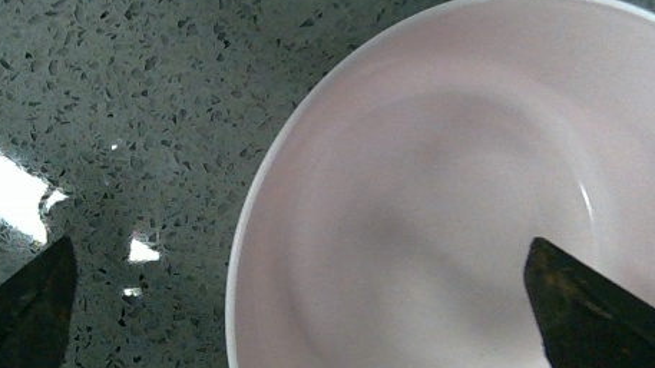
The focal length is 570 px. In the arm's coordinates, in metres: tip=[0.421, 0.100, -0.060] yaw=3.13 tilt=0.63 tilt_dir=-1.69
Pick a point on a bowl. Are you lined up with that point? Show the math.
Bowl: pixel (429, 232)
Going straight down, the gripper lands at: (260, 232)
Error right in the picture ≈ 0.044 m
Error up in the picture ≈ 0.001 m
Picture right, in the arm's axes = (cos(yaw), sin(yaw)) = (cos(3.13), sin(3.13)) = (-1.000, 0.012)
Picture up, in the arm's axes = (-sin(yaw), cos(yaw)) = (-0.012, -1.000)
Move = error right × picture right + error up × picture up = 0.044 × (-1.000, 0.012) + 0.001 × (-0.012, -1.000) = (-0.044, 0.000) m
New position = tip + move = (0.421, 0.100) + (-0.044, 0.000) = (0.377, 0.100) m
Length of the move = √((-0.044)² + 0.000²) = 0.044 m
Lined up (within 0.02 m)? 0.044 ≥ 0.02, so no
